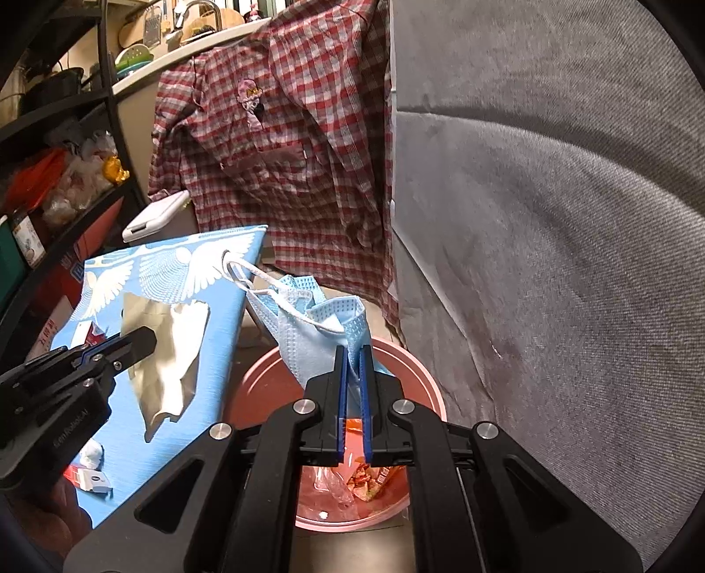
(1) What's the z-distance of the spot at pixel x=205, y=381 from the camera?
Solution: 25.2 centimeters
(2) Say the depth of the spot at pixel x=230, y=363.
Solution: 28.4 centimeters
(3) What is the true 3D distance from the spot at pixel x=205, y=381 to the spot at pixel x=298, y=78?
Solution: 52.4 centimeters
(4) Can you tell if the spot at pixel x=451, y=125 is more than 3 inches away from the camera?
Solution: Yes
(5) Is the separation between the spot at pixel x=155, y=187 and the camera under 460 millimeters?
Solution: No
